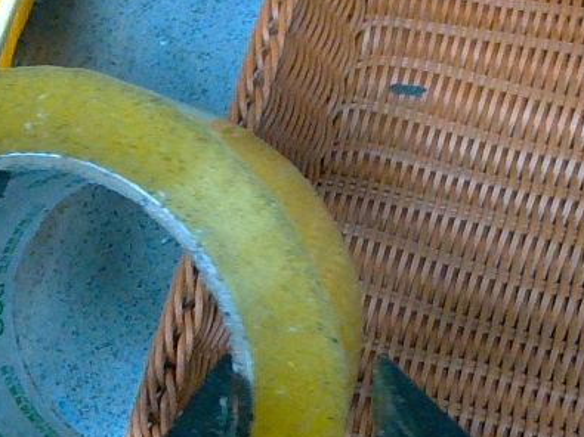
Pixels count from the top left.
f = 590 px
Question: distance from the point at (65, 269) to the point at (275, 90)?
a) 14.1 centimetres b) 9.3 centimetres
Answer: a

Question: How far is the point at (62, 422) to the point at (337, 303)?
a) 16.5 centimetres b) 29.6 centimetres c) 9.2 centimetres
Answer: c

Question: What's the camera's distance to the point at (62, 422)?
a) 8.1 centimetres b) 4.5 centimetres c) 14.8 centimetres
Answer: c

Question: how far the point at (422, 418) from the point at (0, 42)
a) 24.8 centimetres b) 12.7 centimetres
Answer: a

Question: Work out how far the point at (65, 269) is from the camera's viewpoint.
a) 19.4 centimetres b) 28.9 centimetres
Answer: b

